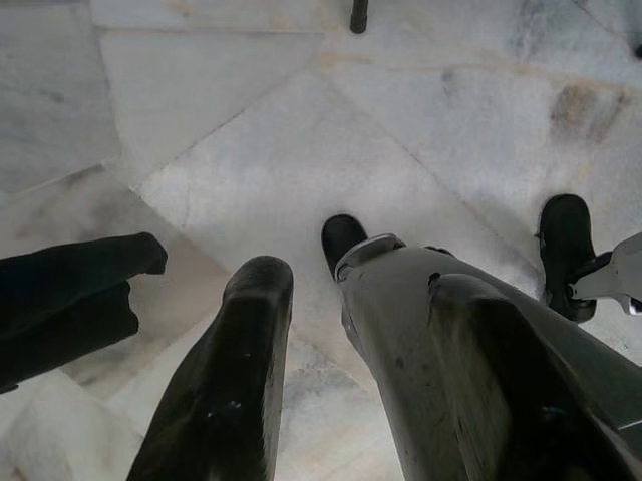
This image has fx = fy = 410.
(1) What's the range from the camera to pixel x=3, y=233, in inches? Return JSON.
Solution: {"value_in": 25.5}
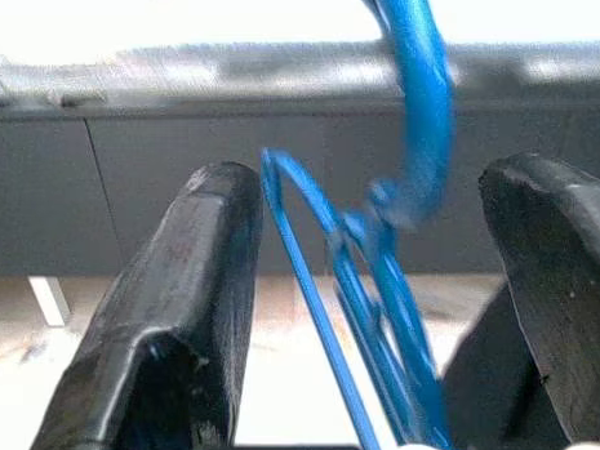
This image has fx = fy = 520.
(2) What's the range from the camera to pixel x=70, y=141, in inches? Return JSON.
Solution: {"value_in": 32.5}
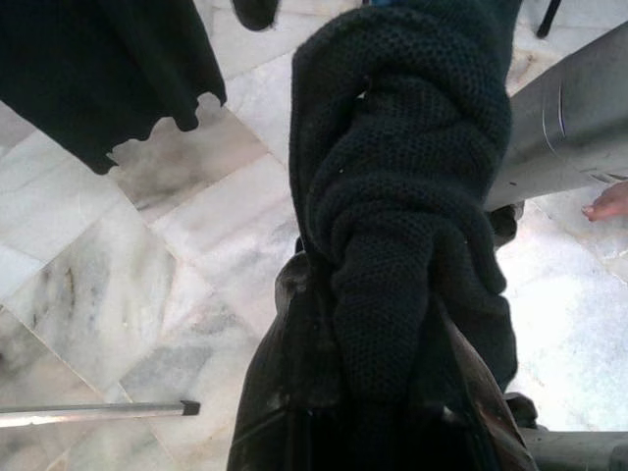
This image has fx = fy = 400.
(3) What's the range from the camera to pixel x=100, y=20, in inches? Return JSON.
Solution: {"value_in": 22.4}
